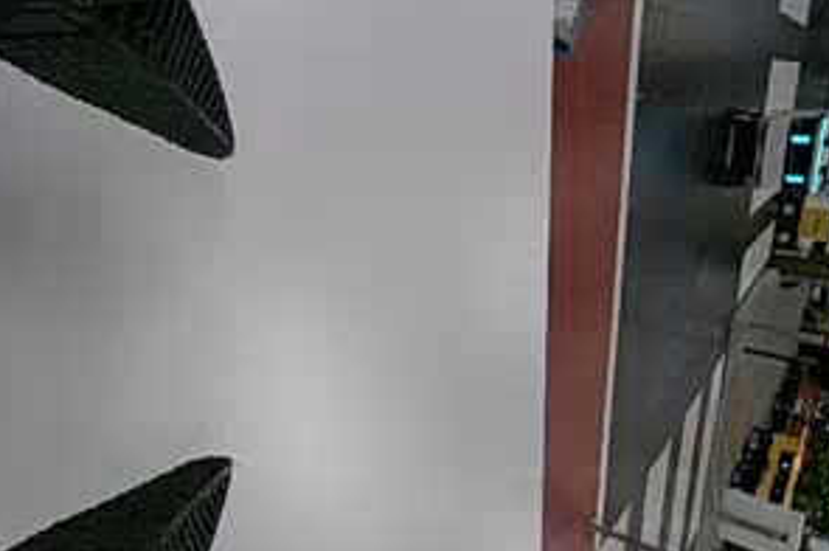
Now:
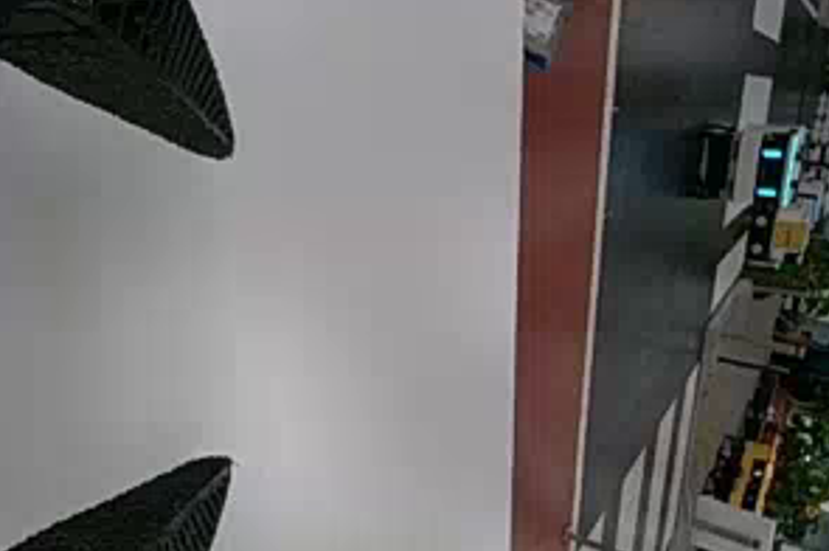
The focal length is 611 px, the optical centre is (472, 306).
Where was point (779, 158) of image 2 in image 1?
[808, 144]
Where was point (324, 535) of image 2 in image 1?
[356, 518]
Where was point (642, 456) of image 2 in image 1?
[667, 448]
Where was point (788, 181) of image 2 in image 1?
[816, 167]
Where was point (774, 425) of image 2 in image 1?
[802, 417]
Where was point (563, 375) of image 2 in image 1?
[587, 366]
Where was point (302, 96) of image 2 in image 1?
[330, 67]
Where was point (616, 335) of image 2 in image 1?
[641, 326]
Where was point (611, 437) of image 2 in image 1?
[635, 428]
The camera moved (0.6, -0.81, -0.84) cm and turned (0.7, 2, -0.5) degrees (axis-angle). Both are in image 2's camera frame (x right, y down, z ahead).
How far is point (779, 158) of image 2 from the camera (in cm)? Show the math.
Same point in image 1: (808, 144)
Lens distortion: small
Corrected for the turn = (808, 144) rotated by (-0.7, -2, 0.5) degrees = (781, 158)
Shift in x = 781 - 779 = 2 px, too small to triangulate
Depth by eye ≈ 417.9 cm
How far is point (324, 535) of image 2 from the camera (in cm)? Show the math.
Same point in image 1: (356, 518)
Lens distortion: small
Corrected for the turn = (356, 518) rotated by (-0.7, -2, 0.5) degrees = (331, 527)
Shift in y = 527 - 535 = -8 px, too small to triangulate
Depth by eye ≈ 35.0 cm
